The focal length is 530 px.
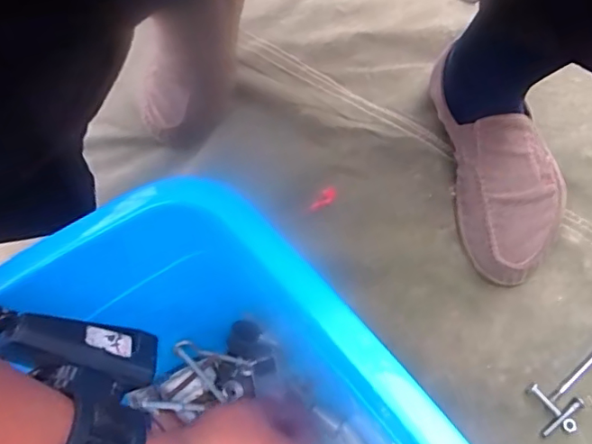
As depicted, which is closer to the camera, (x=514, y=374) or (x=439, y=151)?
(x=514, y=374)

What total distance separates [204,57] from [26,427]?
0.41 metres

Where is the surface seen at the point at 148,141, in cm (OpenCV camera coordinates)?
(-15.8, -9.0, 61.4)

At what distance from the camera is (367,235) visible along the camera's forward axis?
1.628 ft

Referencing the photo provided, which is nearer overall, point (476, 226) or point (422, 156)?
point (476, 226)

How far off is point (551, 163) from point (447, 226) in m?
0.12

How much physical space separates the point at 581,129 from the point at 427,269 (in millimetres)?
235

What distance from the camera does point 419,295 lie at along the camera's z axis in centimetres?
45.9

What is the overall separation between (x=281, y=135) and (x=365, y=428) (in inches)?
11.97

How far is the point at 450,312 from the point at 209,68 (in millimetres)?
344

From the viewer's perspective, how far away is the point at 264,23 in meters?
0.64

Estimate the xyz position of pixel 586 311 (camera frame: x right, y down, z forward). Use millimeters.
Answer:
(256, 79, 434)

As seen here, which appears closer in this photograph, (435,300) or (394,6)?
(435,300)

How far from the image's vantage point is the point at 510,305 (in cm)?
45.1

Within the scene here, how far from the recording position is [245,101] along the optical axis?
1.939 ft

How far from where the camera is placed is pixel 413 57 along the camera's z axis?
595 mm

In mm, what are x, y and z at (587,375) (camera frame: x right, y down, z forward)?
(243, 128, 412)

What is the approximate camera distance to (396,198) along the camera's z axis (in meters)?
0.52

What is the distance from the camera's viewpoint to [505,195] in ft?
1.47

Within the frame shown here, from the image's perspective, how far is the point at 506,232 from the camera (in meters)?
0.45

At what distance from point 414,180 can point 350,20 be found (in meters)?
0.23

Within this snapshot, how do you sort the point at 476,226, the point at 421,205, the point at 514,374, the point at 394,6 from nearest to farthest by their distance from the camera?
1. the point at 514,374
2. the point at 476,226
3. the point at 421,205
4. the point at 394,6

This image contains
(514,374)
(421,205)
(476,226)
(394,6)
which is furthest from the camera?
(394,6)
